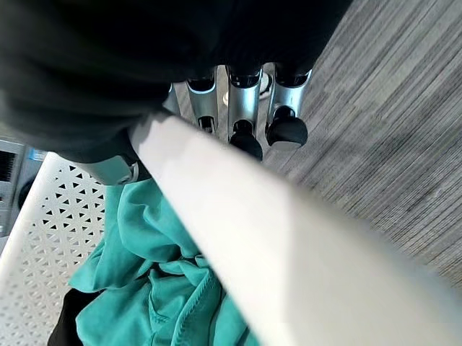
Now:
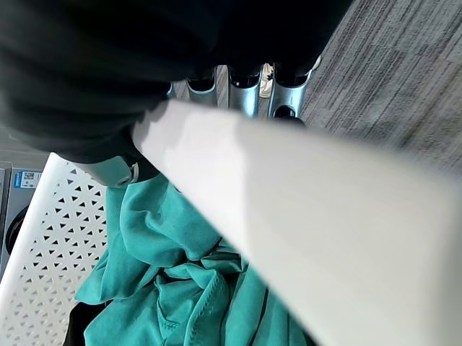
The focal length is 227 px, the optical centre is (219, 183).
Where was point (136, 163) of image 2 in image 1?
on the gripper
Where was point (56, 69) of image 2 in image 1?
on the gripper
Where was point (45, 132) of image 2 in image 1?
on the gripper
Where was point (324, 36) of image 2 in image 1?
on the gripper
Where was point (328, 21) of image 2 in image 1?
on the gripper
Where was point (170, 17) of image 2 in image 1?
on the gripper
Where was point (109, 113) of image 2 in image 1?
on the gripper
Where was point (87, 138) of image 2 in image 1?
on the gripper
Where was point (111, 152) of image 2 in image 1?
on the gripper
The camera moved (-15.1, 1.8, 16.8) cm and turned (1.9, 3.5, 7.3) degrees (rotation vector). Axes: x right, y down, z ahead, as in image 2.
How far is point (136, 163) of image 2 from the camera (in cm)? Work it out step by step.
In image 1: it moves with the camera, so can't triangulate
Depth ≈ 9.2 cm
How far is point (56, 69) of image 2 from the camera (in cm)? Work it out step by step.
In image 1: it moves with the camera, so can't triangulate
Depth ≈ 5.7 cm
